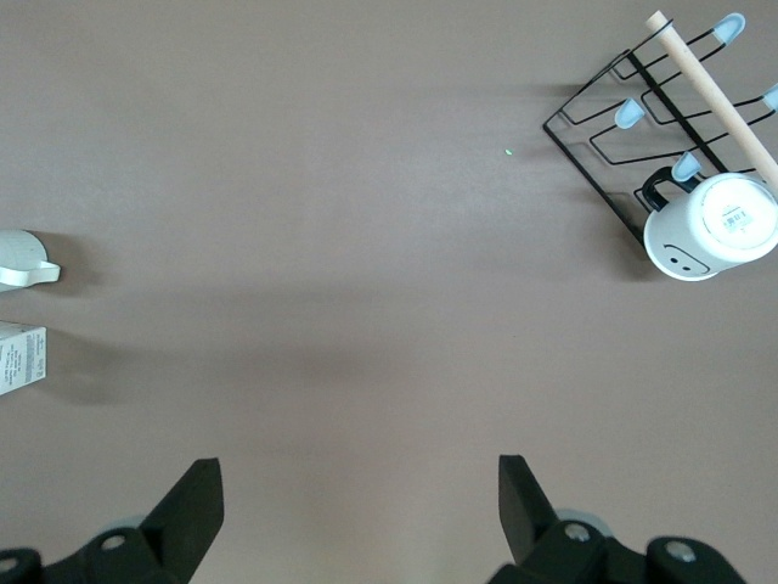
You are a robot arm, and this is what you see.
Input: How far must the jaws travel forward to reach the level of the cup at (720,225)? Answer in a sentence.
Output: The approach depth from the fingertips to the cup at (720,225) is about 282 millimetres.
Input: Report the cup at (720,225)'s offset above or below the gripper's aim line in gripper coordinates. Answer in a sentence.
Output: For the arm to point straight at the cup at (720,225), its up/down shift in the end effector's frame is 91 millimetres up.
